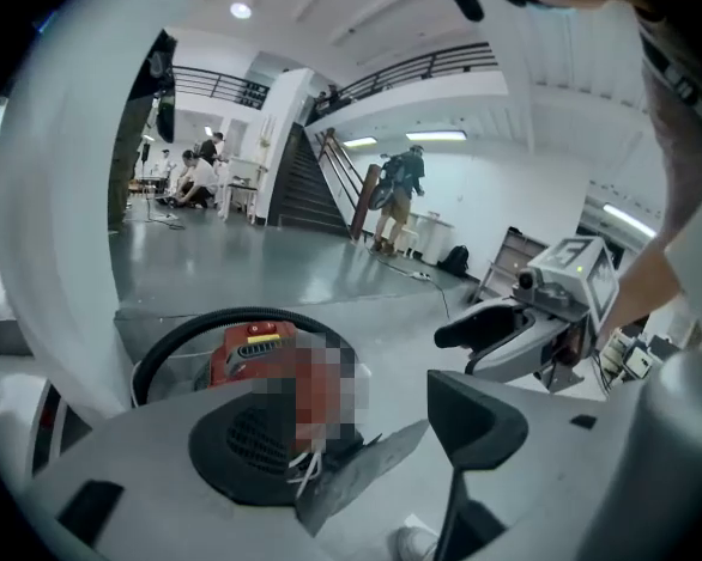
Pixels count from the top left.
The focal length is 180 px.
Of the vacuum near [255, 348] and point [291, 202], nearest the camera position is the vacuum near [255, 348].
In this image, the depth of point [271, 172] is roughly 6.0 ft.
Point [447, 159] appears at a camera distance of 9.2 ft.
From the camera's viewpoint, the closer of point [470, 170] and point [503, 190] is point [503, 190].
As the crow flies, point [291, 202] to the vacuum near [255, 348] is 9.1 ft.
